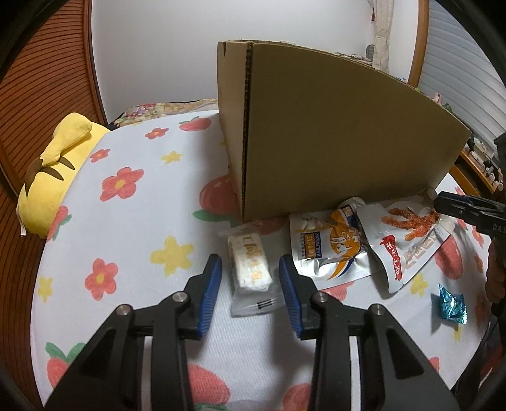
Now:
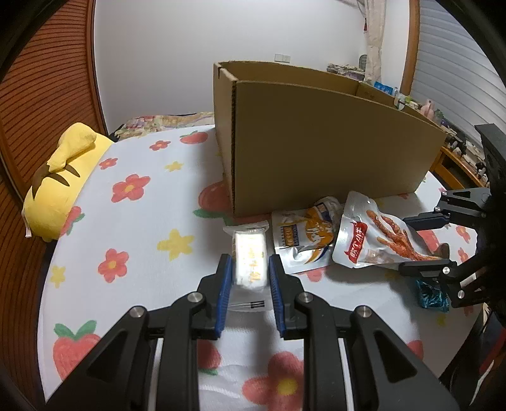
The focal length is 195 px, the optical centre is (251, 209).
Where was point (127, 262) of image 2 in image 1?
[116, 276]
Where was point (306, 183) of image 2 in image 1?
[332, 181]
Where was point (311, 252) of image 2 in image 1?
[334, 265]
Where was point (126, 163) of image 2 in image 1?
[119, 155]
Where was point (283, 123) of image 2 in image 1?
[313, 106]
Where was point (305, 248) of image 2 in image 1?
[328, 260]
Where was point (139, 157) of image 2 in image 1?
[133, 148]
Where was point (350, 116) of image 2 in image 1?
[390, 104]
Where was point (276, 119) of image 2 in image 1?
[305, 100]
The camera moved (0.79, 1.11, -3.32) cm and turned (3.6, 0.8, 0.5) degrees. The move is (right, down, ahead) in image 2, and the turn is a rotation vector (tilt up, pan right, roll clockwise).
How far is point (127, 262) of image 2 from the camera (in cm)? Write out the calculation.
In image 1: (116, 276)
Lens distortion: too large to triangulate
Depth ≈ 14.0 cm
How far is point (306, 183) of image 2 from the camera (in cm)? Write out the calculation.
In image 1: (332, 181)
Lens distortion: too large to triangulate
Depth ≈ 16.8 cm
